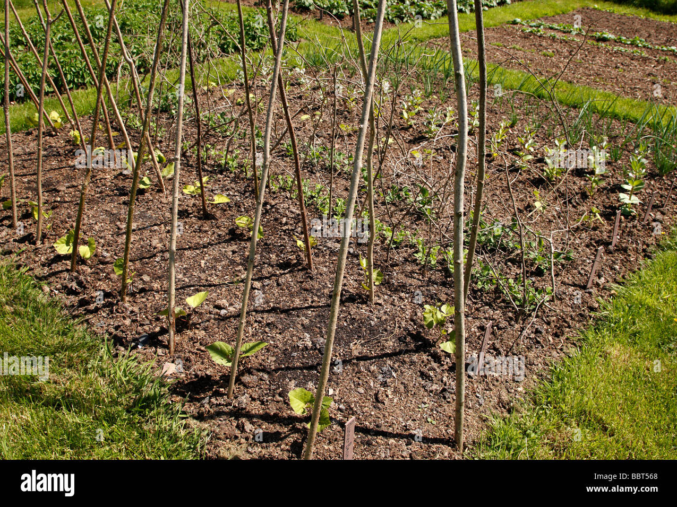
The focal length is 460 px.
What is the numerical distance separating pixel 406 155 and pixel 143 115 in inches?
99.1

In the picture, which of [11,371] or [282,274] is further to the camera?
[282,274]

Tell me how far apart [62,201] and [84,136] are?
974 millimetres

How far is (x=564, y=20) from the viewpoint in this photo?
34.4 ft

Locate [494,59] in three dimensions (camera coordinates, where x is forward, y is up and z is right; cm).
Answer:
(710, 303, 243)

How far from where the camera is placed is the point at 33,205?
3056 mm

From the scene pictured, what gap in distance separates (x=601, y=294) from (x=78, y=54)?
611 centimetres

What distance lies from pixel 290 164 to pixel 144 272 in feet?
5.38

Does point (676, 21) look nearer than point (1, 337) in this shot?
No

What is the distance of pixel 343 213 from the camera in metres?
3.32

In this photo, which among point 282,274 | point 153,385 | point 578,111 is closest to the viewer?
point 153,385

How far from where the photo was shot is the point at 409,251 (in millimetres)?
3153

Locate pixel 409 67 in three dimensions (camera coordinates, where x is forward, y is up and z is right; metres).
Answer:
(5.59, 2.29, 0.86)

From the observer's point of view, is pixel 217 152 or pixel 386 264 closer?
pixel 386 264

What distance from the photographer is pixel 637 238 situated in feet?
11.7

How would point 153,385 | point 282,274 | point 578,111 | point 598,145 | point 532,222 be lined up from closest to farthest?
1. point 153,385
2. point 282,274
3. point 532,222
4. point 598,145
5. point 578,111

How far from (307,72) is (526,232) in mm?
3334

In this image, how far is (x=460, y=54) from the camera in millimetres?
1505

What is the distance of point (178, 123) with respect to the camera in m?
2.04

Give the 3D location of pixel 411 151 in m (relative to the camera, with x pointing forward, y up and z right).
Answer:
(3.71, 0.83, 0.60)

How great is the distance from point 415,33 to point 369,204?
682 centimetres

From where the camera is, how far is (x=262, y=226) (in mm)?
3274

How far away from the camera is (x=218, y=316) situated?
257 centimetres
